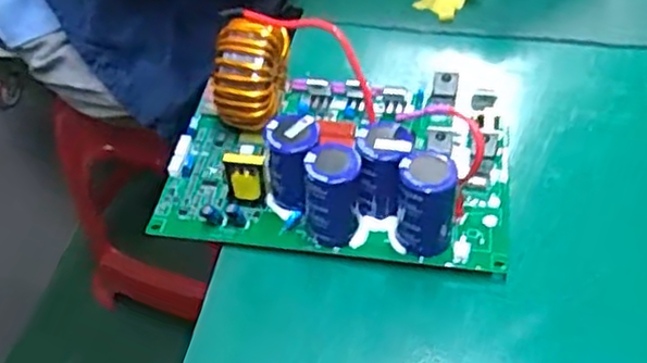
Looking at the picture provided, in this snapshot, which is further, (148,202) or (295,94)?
(148,202)

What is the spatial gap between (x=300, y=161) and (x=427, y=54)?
0.187 meters

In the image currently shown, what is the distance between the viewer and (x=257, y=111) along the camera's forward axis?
0.444 m

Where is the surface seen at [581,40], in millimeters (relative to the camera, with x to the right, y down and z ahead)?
(178, -98, 528)

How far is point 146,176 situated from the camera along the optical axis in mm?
1052

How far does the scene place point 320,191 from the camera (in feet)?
1.229

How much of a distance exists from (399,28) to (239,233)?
0.732 ft

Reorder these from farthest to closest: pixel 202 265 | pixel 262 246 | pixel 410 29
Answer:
pixel 202 265, pixel 410 29, pixel 262 246

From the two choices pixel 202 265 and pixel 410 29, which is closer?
pixel 410 29

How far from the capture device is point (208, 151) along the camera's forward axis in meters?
0.457

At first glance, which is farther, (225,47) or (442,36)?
(442,36)

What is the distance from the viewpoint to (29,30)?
0.777 m

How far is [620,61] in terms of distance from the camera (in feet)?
1.680

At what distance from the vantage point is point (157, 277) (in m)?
1.096

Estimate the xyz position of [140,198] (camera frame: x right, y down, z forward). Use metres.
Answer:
(-0.264, 0.024, 1.067)

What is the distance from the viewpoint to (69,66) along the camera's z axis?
0.771m

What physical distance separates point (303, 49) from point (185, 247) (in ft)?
1.964

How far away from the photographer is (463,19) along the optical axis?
0.551m

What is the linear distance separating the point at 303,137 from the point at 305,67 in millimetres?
145

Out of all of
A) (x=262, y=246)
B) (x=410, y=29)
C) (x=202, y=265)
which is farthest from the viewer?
(x=202, y=265)

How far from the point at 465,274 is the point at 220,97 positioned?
0.572 ft

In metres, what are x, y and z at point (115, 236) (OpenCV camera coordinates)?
(-0.307, 0.081, 1.090)

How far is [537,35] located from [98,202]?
2.420 ft
